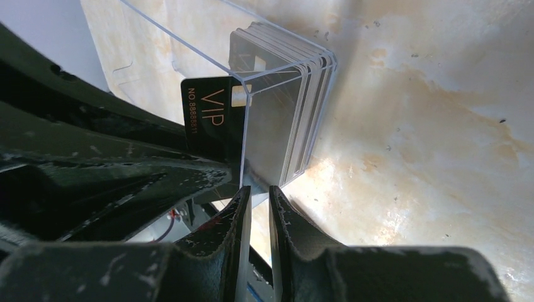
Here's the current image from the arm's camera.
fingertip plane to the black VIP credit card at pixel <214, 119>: 1.4 cm
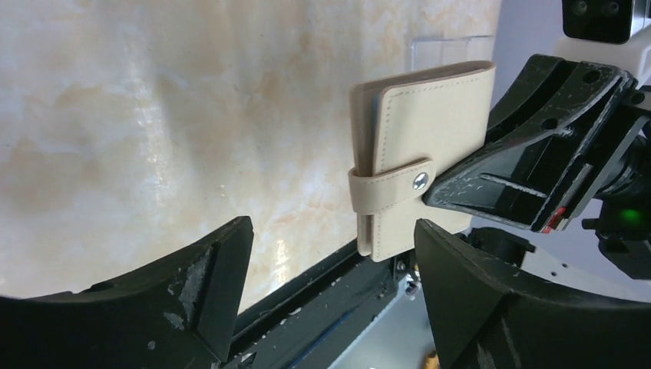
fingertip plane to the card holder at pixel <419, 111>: 4.1 cm
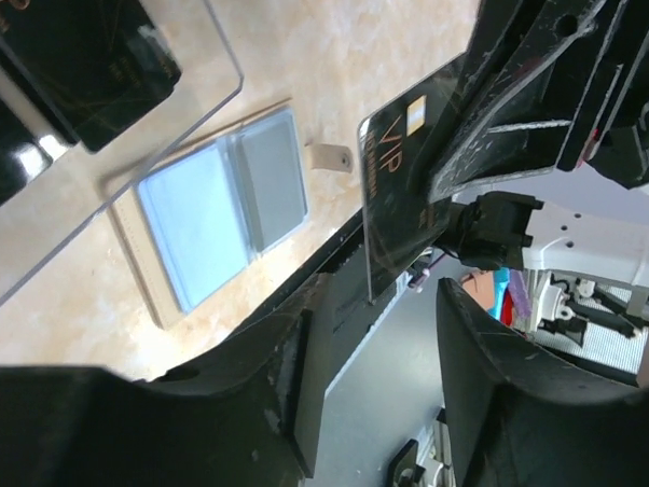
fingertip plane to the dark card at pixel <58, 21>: 10.4 cm
